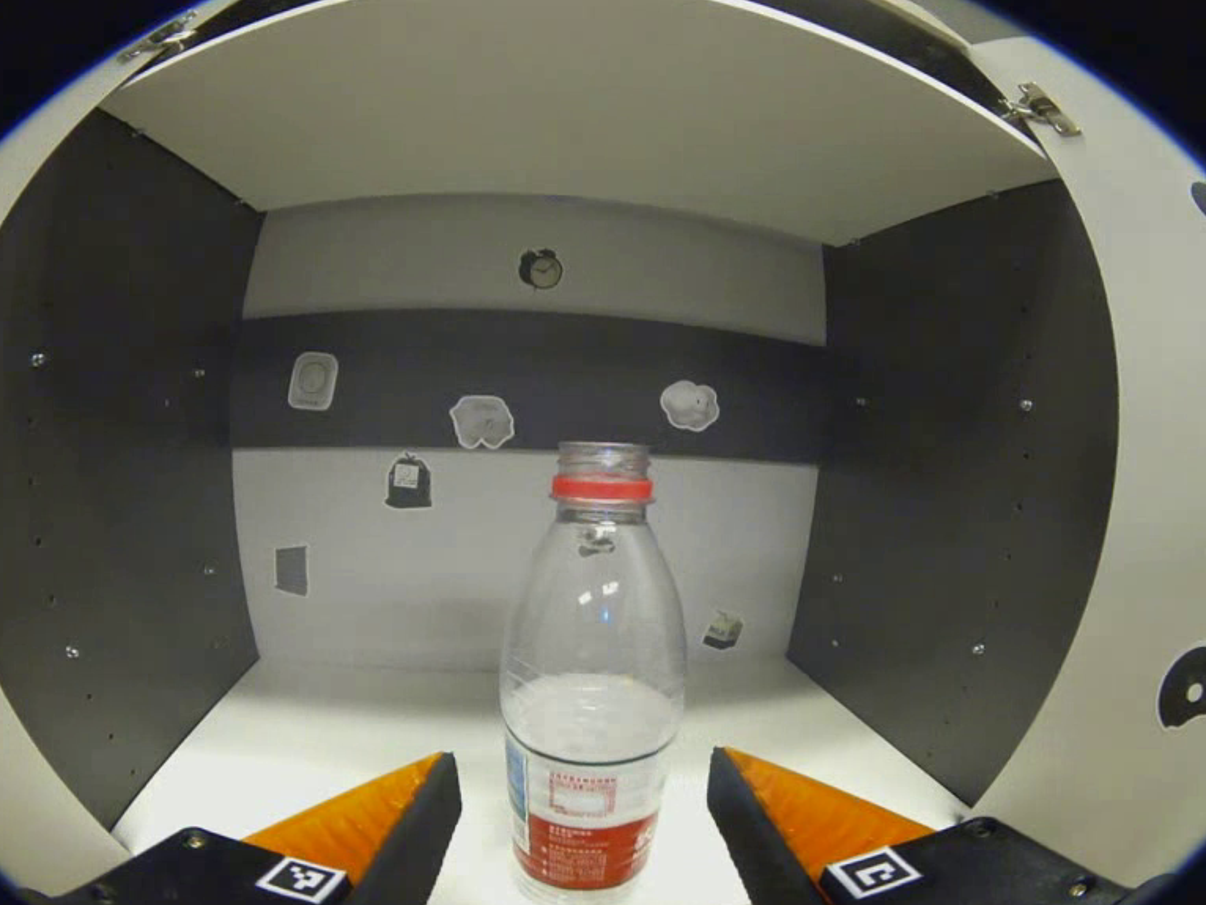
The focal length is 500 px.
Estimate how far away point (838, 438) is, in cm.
36.0
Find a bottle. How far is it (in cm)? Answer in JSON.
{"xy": [592, 669], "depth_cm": 13.3}
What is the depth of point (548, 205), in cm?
31.8
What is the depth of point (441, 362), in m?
0.337
